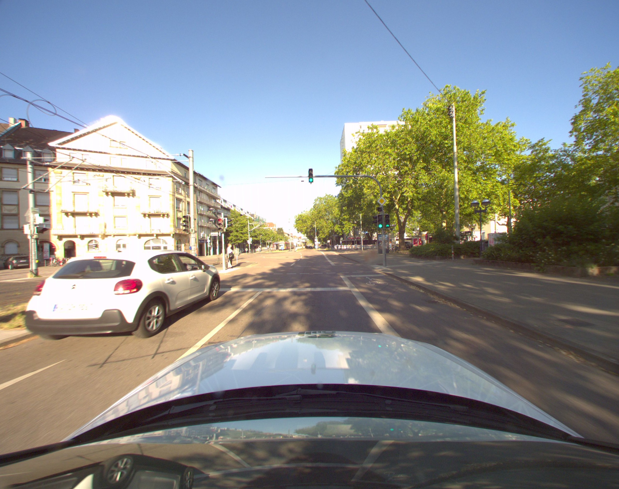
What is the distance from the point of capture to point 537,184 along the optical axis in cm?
3927

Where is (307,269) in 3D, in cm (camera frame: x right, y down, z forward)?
(-41, 162, 1446)

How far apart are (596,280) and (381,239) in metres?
21.7

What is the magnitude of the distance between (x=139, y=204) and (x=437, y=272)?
158 ft

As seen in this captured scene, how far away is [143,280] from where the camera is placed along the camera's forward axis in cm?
387

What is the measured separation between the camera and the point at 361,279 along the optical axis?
1017 cm

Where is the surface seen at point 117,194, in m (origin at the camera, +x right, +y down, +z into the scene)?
(-33.64, -8.25, 39.73)

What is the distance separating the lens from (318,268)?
14.5 m

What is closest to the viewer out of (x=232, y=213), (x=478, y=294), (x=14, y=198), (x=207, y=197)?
(x=478, y=294)

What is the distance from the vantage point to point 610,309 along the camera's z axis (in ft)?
14.2

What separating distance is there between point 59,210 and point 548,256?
185 feet

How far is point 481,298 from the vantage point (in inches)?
222

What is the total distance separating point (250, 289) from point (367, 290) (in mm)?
3986

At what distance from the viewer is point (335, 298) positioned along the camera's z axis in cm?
671

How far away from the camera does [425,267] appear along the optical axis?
12329 mm

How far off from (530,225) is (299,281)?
9007 millimetres

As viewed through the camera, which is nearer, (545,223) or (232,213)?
(545,223)

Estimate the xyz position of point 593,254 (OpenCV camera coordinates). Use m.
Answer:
(9.51, 0.38, 7.89)

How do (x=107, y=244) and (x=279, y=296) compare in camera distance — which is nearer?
(x=279, y=296)

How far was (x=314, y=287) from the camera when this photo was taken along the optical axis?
8373 millimetres

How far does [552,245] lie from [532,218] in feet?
4.09

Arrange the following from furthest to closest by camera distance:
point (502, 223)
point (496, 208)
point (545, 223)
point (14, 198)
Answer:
point (14, 198) → point (496, 208) → point (502, 223) → point (545, 223)

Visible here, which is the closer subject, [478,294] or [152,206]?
[478,294]
